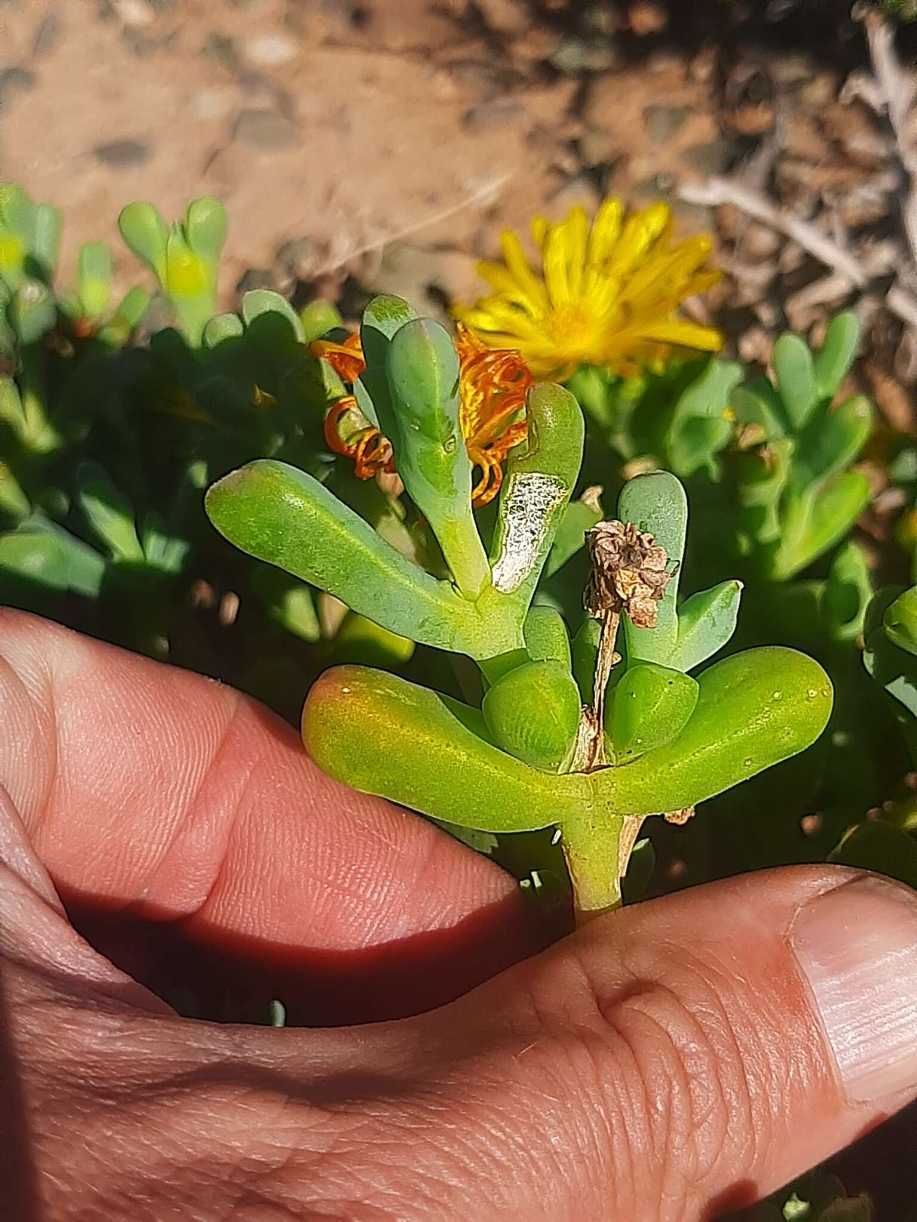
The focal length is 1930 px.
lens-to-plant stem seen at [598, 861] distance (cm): 21.6
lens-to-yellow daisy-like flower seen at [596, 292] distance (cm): 33.5
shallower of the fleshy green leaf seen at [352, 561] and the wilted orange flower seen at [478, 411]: fleshy green leaf
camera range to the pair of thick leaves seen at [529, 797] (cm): 20.7
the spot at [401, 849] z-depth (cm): 27.3
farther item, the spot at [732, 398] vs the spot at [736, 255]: spot at [736, 255]
